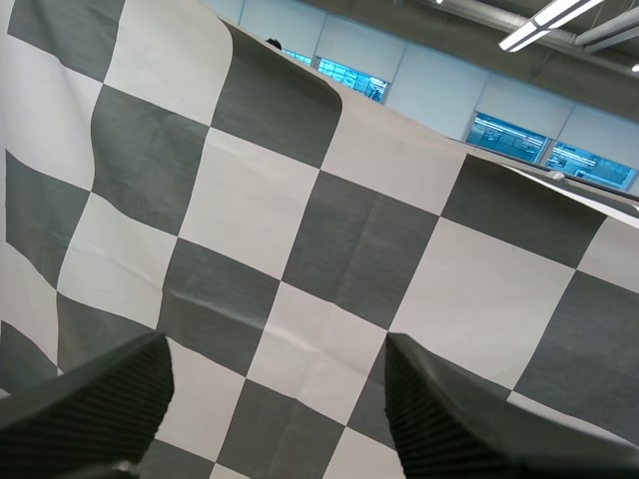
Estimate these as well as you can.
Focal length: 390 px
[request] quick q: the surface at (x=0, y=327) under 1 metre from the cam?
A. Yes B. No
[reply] A
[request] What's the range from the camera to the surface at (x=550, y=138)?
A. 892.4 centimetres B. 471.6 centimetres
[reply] B
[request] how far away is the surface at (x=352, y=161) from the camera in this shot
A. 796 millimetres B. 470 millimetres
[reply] B
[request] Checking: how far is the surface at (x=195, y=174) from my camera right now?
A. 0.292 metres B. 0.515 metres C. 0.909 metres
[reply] B
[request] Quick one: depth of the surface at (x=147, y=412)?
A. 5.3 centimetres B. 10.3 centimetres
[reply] B
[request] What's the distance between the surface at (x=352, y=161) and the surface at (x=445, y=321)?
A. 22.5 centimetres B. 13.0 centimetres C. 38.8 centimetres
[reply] A
